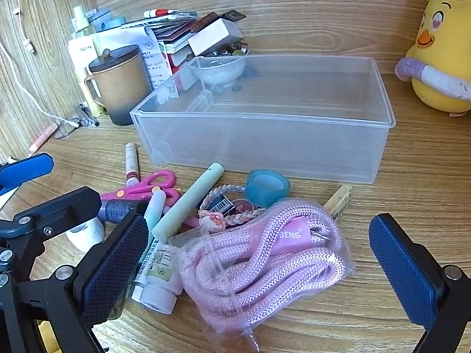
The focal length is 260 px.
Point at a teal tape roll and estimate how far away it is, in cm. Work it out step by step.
Pixel: (266, 186)
Endpoints: (246, 183), (287, 194)
Size in pixels = √((287 − 246)² + (194 − 183)²) = 42 px
Real size ≈ 3.8 cm
Depth = focal length × real size / size in pixels = 260 × 3.8 / 42 = 23.5 cm
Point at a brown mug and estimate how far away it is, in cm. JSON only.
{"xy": [119, 72], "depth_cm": 34.2}
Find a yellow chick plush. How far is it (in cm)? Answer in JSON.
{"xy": [450, 61], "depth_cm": 24.6}
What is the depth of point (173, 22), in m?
0.38
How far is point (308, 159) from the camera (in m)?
0.24
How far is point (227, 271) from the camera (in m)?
0.16
